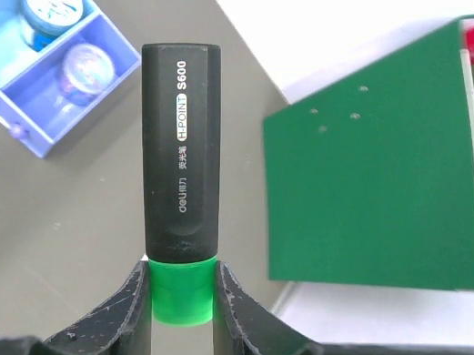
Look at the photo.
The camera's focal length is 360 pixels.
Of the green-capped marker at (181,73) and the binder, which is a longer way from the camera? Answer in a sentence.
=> Between the binder and the green-capped marker at (181,73), the one that lies farther from the camera is the binder.
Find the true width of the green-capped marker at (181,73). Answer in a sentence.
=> The real-world width of the green-capped marker at (181,73) is close to 2.6 centimetres.
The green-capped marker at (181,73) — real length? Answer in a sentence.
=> Tip to tip, the green-capped marker at (181,73) measures about 9.9 centimetres.
